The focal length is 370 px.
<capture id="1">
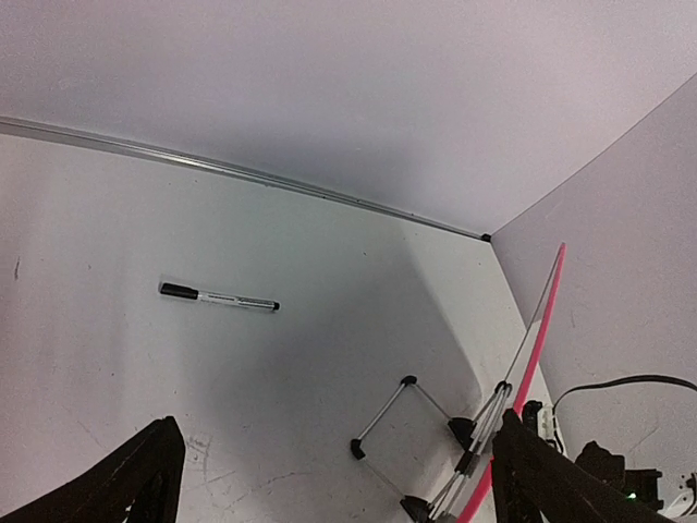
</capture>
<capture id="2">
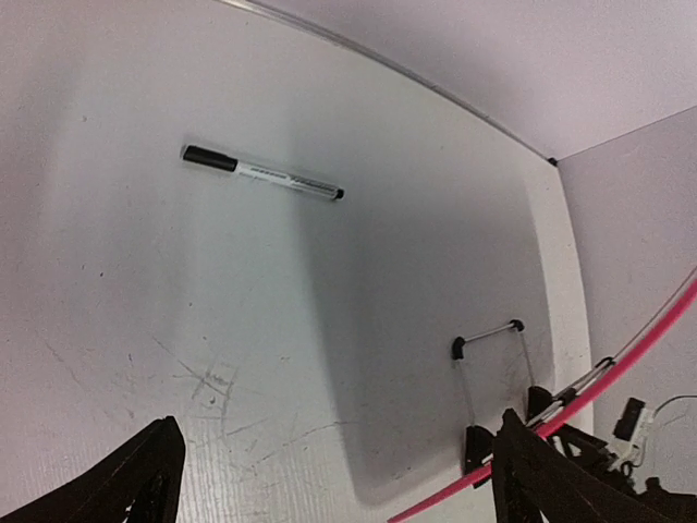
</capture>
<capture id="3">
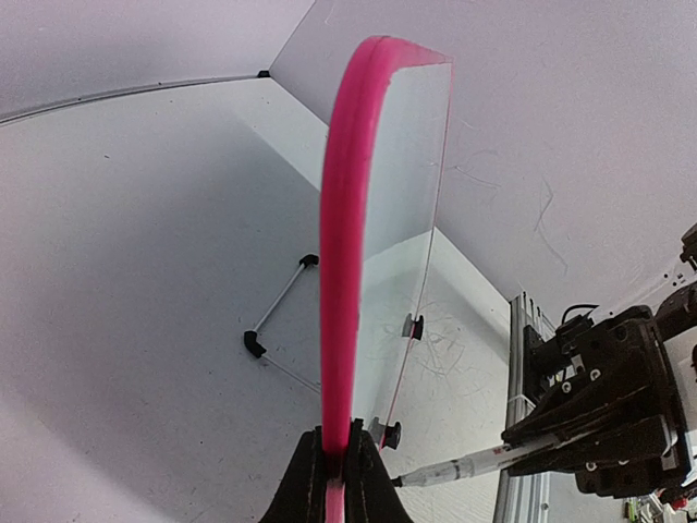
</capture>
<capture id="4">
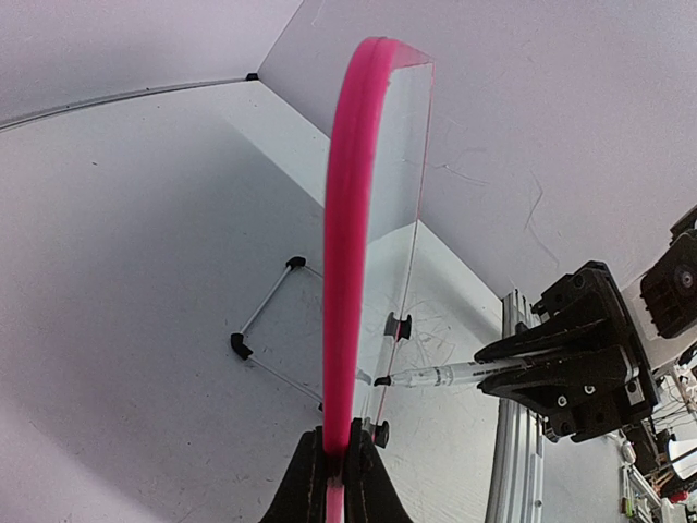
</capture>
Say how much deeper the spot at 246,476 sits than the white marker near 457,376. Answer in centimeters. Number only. 9.4
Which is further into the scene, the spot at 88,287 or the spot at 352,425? spot at 88,287
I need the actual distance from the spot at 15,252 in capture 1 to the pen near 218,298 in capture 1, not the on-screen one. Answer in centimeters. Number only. 23.9
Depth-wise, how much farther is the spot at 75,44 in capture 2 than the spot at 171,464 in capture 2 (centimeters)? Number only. 13.0
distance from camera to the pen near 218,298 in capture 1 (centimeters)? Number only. 40.6
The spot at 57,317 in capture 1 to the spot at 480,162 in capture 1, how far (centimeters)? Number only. 71.7
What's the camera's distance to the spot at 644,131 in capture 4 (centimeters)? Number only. 50.7
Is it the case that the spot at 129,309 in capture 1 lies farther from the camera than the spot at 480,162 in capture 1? no
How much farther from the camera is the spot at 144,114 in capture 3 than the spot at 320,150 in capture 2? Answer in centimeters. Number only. 7.9
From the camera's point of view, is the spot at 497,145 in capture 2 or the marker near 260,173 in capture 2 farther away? spot at 497,145 in capture 2
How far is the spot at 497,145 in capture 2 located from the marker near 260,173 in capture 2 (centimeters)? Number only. 44.7
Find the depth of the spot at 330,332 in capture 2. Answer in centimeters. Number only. 29.8
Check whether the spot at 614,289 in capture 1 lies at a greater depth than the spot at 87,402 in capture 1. yes
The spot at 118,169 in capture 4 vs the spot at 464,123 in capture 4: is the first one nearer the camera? yes
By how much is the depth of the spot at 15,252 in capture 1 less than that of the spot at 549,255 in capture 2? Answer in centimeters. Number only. 31.4
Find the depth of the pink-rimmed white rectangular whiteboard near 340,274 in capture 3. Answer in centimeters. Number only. 5.3
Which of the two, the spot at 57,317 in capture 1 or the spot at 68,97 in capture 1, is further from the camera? spot at 68,97 in capture 1
